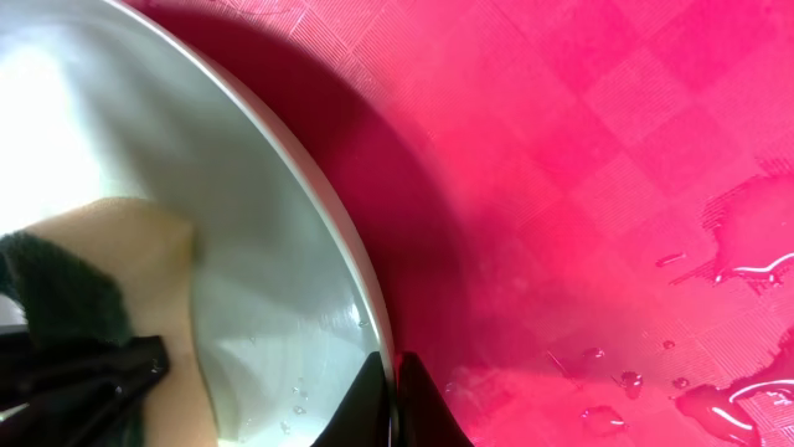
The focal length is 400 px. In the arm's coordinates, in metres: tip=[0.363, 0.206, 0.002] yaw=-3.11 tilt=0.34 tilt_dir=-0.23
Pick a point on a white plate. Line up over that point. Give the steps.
White plate: pixel (128, 123)
Going straight down, the gripper lands at: (404, 346)
Offset right in the picture ≈ -0.079 m
Offset up in the picture ≈ 0.054 m
Picture right, in the arm's axes = (cos(yaw), sin(yaw)) = (cos(-3.11), sin(-3.11)) = (-1.000, -0.032)
Picture up, in the arm's axes = (-sin(yaw), cos(yaw)) = (0.032, -1.000)
Move = offset right × picture right + offset up × picture up = -0.079 × (-1.000, -0.032) + 0.054 × (0.032, -1.000) = (0.081, -0.051) m
Target = tip + move = (0.363, 0.206) + (0.081, -0.051) = (0.444, 0.155) m
Distance to move = √(0.081² + (-0.051)²) = 0.096 m
Lined up already (within 0.02 m)? 0.096 ≥ 0.02, so no
